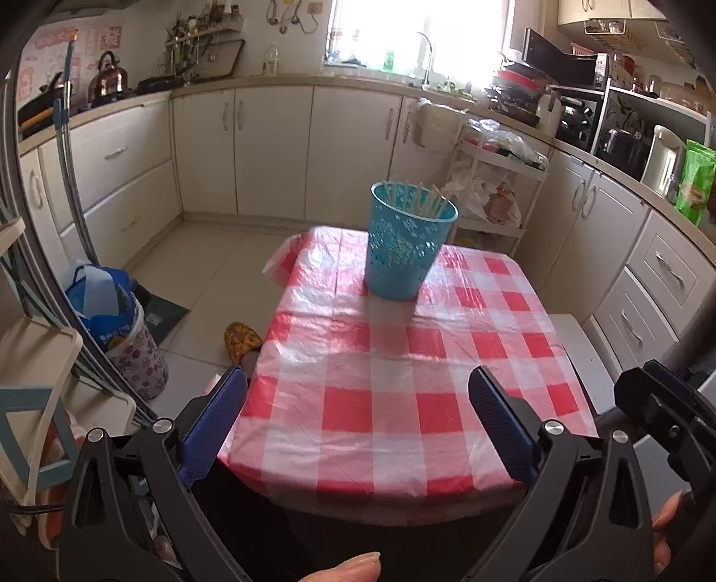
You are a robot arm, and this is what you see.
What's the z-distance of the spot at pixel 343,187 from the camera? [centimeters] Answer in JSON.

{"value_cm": 121.5}

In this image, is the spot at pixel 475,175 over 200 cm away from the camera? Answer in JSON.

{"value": false}

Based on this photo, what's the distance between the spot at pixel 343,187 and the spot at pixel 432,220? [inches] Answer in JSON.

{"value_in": 38.2}

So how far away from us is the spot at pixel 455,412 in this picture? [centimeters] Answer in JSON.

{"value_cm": 30.0}

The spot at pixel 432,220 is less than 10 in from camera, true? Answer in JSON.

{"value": false}

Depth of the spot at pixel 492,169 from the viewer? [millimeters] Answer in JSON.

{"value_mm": 878}

